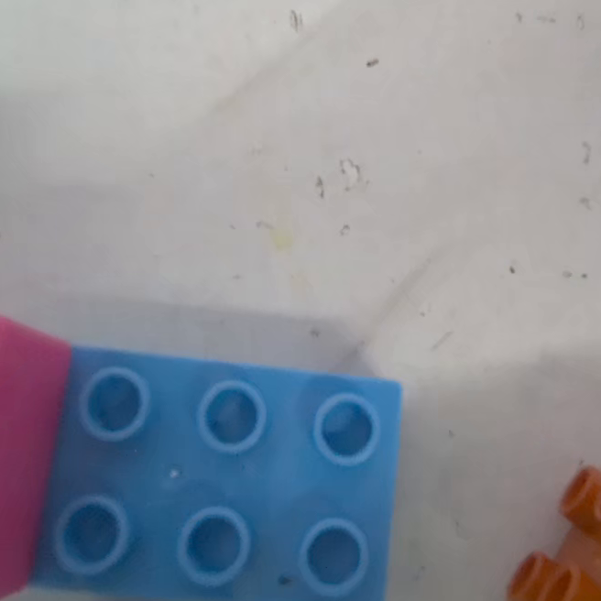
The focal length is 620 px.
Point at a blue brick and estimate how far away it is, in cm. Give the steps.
Position in the image: (222, 478)
Opposite edges: (52, 465), (392, 503)
Size in pixels = √((392 - 52)² + (503 - 465)²) = 342 px
Physical size ≈ 4.7 cm
Distance from the camera = focal length · physical size / size in pixels = 620 · 4.7 / 342 = 8.5 cm
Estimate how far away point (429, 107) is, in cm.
12.4
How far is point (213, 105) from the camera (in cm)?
11.9
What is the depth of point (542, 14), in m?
0.131
